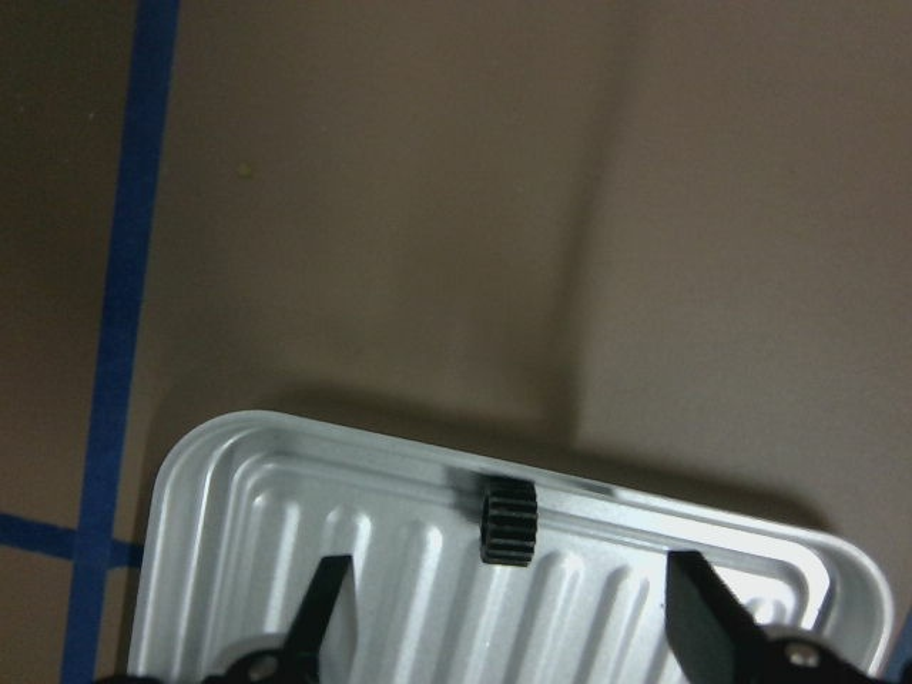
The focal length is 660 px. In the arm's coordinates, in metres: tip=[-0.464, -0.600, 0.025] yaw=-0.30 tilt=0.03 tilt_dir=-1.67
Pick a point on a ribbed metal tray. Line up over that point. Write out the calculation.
Ribbed metal tray: pixel (264, 492)
Spot straight below the gripper: (505, 569)
Gap right in the picture ≈ -0.064 m
Gap up in the picture ≈ 0.015 m
Picture right, in the arm's axes = (cos(yaw), sin(yaw)) = (cos(-0.30), sin(-0.30)) = (0.955, -0.296)
Picture up, in the arm's axes = (-sin(yaw), cos(yaw)) = (0.296, 0.955)
Move = gap right × picture right + gap up × picture up = -0.064 × (0.955, -0.296) + 0.015 × (0.296, 0.955) = (-0.057, 0.033) m
New position = tip + move = (-0.464, -0.600) + (-0.057, 0.033) = (-0.521, -0.567) m
Distance to move = √((-0.057)² + 0.033²) = 0.066 m
Lined up already (within 0.02 m)? 0.066 ≥ 0.02, so no
